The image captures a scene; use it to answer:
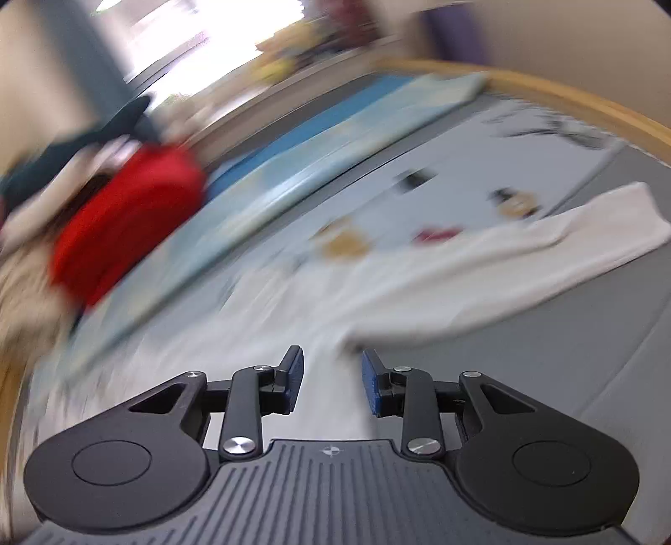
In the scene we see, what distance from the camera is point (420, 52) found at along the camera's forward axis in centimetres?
106.1

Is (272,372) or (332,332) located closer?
(272,372)

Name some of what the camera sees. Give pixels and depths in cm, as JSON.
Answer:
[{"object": "shirt", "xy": [293, 335], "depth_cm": 39.5}]

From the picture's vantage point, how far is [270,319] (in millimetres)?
434

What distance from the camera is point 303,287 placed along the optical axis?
0.45 m

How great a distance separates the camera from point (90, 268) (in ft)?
2.41

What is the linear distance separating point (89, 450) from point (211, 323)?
0.47 metres

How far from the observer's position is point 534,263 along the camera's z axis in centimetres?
30.4

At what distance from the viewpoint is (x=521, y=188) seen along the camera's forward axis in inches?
15.08

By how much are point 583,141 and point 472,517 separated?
0.60 meters

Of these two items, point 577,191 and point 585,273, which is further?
point 577,191

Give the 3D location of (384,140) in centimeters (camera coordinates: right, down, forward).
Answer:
(10.6, -30.2, 61.9)

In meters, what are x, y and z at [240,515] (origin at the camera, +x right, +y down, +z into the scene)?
(-0.015, 0.037, 0.039)

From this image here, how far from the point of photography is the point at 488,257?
34.1cm

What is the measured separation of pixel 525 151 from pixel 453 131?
176mm

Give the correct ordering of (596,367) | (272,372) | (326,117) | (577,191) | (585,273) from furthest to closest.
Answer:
1. (326,117)
2. (577,191)
3. (585,273)
4. (596,367)
5. (272,372)

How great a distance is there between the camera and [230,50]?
1.57 meters

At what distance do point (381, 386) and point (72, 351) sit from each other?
106.2 cm
